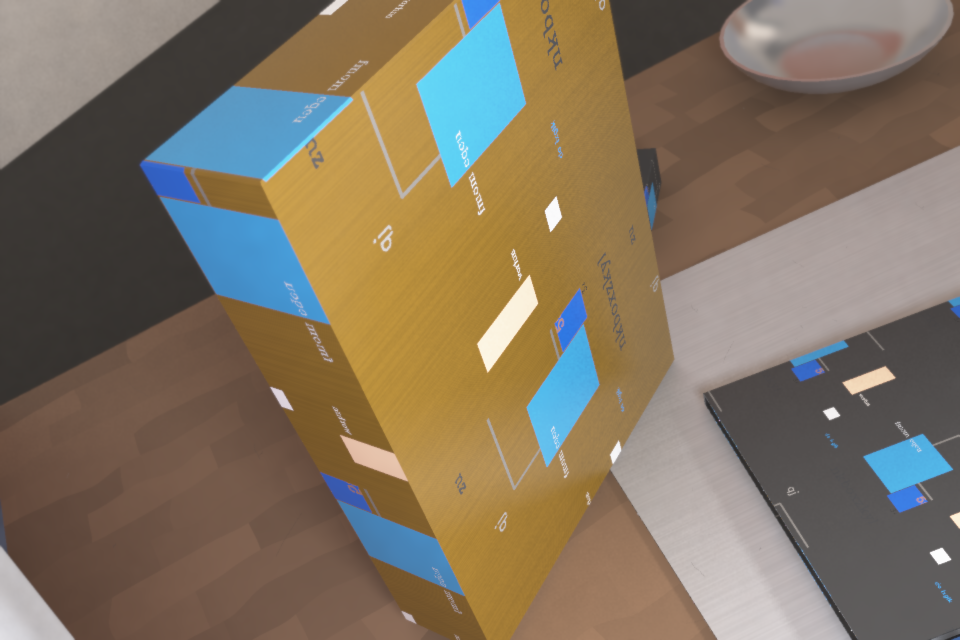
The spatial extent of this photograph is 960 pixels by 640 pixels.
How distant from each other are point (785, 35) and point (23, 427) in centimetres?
62.9

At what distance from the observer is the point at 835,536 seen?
17.05 inches

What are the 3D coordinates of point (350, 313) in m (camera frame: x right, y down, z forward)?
(-0.041, -0.002, 0.310)

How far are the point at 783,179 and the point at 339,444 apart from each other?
0.401m

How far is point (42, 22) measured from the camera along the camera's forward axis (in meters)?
2.518

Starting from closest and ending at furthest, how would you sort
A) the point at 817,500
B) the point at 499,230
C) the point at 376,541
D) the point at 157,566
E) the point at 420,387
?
the point at 420,387 < the point at 499,230 < the point at 376,541 < the point at 817,500 < the point at 157,566

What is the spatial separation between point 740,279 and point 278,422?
29.2 cm

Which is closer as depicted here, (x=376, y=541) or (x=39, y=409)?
(x=376, y=541)

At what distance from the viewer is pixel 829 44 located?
741 millimetres

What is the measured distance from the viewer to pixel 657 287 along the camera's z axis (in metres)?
0.508

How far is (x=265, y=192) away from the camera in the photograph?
27.1 cm

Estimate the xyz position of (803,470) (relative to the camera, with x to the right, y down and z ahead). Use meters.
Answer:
(0.153, 0.071, 0.462)

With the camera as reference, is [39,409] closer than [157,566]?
No

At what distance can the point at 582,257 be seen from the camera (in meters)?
0.433

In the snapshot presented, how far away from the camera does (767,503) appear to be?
0.464m

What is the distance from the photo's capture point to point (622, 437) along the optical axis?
1.670ft

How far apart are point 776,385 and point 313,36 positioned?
301 mm

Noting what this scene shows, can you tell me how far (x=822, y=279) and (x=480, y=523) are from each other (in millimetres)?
276

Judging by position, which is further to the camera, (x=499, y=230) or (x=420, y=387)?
(x=499, y=230)

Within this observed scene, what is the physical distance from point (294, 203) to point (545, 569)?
9.94 inches

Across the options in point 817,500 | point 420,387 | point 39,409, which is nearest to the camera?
point 420,387

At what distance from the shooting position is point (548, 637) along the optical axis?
44.7cm

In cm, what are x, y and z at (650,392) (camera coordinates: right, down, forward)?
(9.2, 3.9, 52.8)
